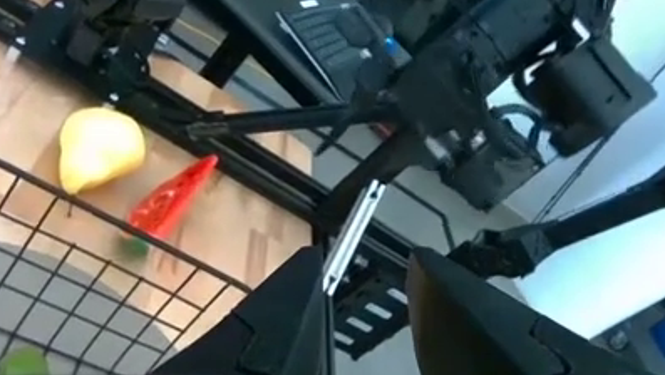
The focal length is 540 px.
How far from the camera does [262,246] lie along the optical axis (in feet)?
2.221

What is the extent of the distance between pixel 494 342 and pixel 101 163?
1.687 ft

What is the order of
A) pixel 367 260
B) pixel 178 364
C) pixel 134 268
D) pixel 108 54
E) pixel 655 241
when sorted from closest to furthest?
1. pixel 178 364
2. pixel 134 268
3. pixel 108 54
4. pixel 367 260
5. pixel 655 241

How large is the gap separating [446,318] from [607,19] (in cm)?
37.5

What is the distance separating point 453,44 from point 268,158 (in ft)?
1.328

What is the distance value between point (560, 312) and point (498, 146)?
332.3cm

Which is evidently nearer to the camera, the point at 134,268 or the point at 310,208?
the point at 134,268

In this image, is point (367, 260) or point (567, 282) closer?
point (367, 260)

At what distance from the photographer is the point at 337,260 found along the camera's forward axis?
2.320 feet

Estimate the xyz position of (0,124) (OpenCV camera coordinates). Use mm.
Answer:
(-326, -62, 517)

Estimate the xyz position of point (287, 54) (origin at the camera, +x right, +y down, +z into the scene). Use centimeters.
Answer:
(-8.5, -24.6, 99.7)

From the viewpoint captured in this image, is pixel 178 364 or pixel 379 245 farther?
pixel 379 245

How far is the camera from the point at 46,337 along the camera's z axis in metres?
0.413

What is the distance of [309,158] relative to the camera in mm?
908

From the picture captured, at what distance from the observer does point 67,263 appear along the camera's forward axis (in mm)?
470

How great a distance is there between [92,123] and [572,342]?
21.05 inches

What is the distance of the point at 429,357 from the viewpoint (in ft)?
0.298

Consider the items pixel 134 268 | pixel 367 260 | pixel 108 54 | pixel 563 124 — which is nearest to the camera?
pixel 563 124

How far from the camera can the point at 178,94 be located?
716mm

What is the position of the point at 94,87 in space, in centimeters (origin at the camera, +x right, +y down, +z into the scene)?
(-27.4, -11.5, 61.2)

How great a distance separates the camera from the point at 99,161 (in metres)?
0.517

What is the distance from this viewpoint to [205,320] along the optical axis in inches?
21.23

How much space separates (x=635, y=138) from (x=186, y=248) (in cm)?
335.8
